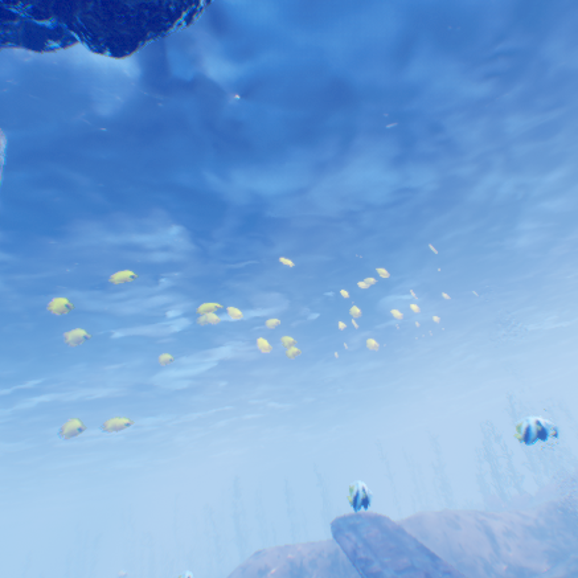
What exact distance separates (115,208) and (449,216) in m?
11.4

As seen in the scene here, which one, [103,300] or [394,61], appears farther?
[103,300]

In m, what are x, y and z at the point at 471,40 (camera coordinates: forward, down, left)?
(9.12, -5.65, -4.17)

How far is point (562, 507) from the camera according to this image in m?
13.1

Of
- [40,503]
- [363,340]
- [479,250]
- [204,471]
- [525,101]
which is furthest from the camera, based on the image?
[204,471]

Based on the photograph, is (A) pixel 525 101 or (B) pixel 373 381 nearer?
(A) pixel 525 101

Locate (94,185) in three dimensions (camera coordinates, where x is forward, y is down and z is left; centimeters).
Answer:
(1141, -267, 493)

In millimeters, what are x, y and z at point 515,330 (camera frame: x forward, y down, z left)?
(32280, 3277, -18198)

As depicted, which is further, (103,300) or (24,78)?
(103,300)

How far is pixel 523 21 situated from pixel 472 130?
3120 millimetres

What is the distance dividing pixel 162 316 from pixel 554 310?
89.4 feet

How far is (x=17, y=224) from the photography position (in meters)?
12.3

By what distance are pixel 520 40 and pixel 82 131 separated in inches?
404

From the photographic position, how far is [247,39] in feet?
27.8

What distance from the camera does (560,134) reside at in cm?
1240

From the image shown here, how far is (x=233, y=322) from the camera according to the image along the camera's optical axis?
2072 centimetres

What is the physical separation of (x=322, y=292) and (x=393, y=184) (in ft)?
24.4

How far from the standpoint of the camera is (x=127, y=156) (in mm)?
10718

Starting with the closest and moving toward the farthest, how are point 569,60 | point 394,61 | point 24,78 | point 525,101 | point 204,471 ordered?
point 24,78 → point 394,61 → point 569,60 → point 525,101 → point 204,471

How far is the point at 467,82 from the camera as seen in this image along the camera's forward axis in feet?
33.3

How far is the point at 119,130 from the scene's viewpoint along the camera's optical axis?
9.99 metres

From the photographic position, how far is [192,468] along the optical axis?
6698cm

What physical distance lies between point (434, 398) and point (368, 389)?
1915 cm
